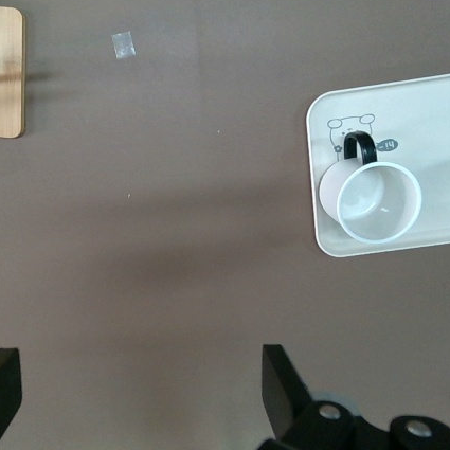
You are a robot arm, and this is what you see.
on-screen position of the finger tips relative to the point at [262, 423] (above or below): above
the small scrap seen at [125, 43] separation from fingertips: 43.3 cm
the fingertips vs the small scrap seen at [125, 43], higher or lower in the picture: lower
